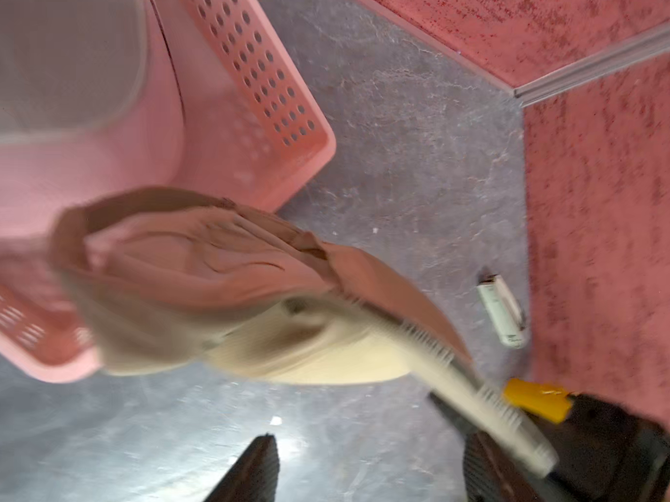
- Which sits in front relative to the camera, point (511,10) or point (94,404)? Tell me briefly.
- Point (94,404), by the look of it.
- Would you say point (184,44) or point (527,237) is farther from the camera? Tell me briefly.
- Point (527,237) is the more distant one.
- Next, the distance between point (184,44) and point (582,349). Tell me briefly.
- Looks like 0.817 meters.
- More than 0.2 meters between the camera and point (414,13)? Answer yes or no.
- Yes
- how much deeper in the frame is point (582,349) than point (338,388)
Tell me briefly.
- That's about 0.245 meters.
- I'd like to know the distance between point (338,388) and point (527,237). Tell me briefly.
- It comes to 0.545 meters.
